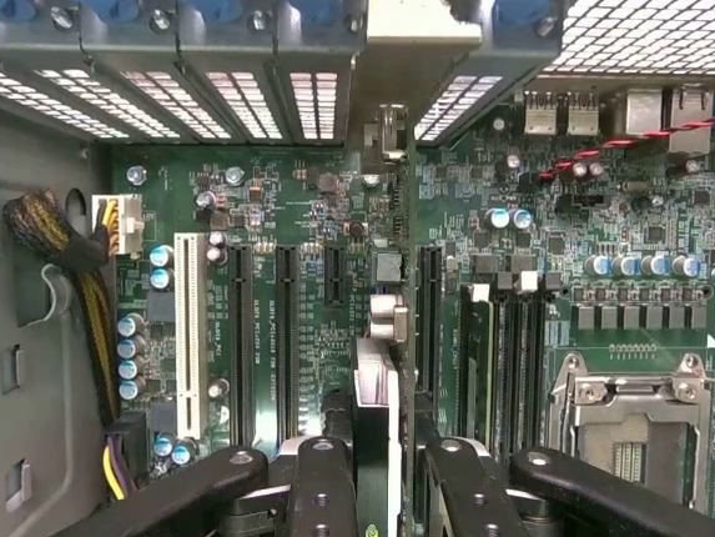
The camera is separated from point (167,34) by 10.2 centimeters.
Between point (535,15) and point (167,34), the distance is 7.6 centimeters.
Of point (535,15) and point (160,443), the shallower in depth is point (535,15).
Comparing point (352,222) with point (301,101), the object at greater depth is point (352,222).
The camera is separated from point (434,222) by 21.7 centimeters.
